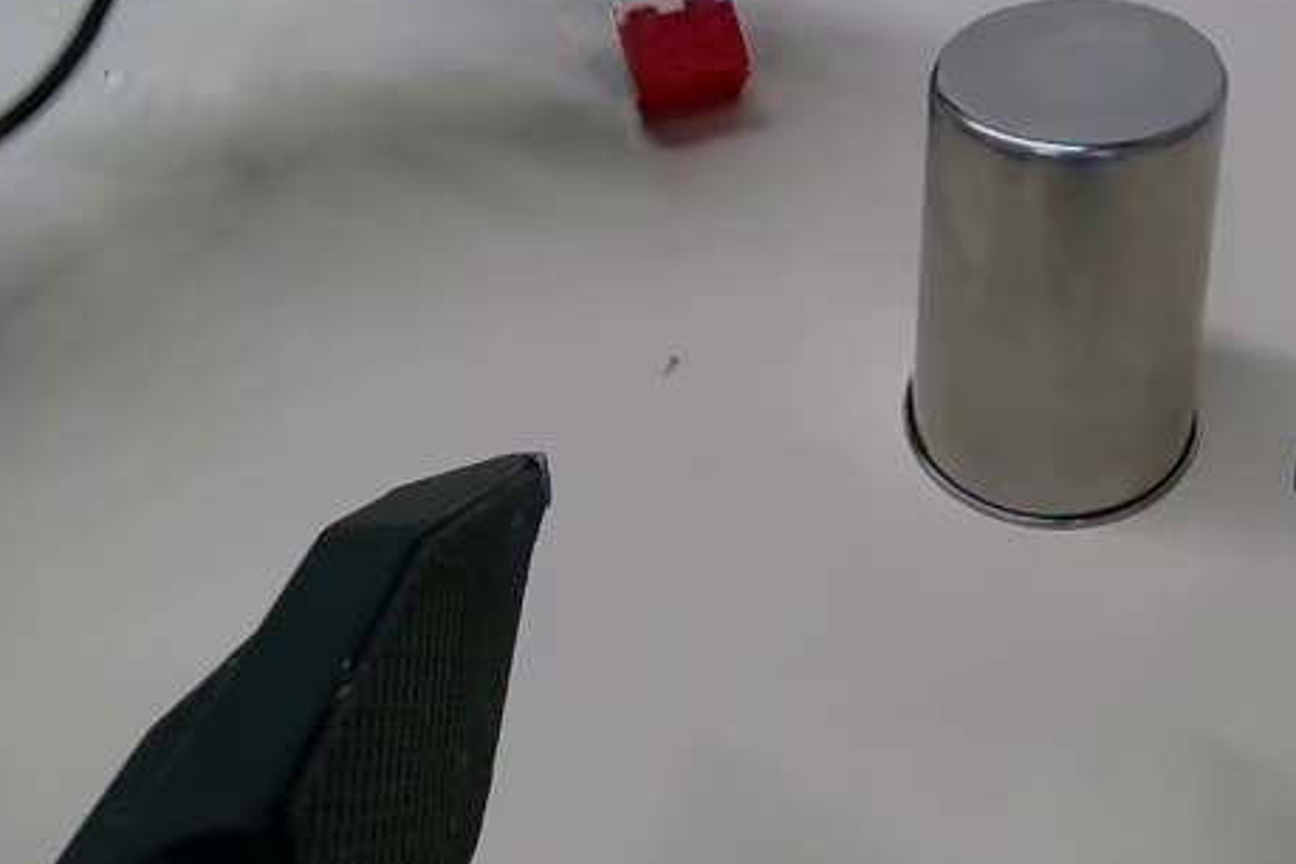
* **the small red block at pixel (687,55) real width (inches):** 1.3
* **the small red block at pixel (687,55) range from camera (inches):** 11.9
